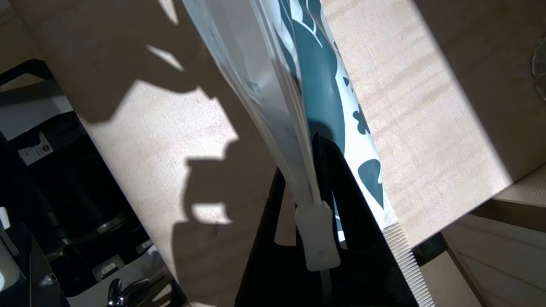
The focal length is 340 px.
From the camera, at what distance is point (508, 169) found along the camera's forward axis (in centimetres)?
20.1

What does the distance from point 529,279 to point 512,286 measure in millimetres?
106

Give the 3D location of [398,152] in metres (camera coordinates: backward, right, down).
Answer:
(-0.196, 0.074, -0.001)

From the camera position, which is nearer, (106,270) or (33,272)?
(33,272)

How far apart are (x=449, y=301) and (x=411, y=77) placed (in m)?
1.041

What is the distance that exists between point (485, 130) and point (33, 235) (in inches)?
16.75

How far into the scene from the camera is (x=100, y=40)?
0.611 feet

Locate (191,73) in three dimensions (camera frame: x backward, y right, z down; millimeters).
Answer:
(-188, -45, -45)

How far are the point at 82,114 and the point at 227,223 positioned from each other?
0.340 feet

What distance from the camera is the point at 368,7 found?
0.645ft

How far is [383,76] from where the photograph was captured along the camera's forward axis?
196mm

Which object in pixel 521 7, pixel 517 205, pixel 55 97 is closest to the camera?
pixel 517 205

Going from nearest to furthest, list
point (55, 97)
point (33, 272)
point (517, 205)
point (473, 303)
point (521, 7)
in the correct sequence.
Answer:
1. point (517, 205)
2. point (521, 7)
3. point (33, 272)
4. point (55, 97)
5. point (473, 303)

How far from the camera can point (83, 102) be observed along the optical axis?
19.1cm

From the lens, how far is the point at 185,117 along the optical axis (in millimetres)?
188

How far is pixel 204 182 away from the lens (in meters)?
0.188

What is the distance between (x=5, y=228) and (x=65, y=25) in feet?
0.685

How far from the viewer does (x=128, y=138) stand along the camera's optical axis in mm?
188

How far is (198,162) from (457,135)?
0.154 m

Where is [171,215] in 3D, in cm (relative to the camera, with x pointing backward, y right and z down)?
(-18.9, -5.7, 3.5)

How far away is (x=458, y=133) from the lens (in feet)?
0.654

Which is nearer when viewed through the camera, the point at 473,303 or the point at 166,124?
the point at 166,124

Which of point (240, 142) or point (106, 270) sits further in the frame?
point (106, 270)
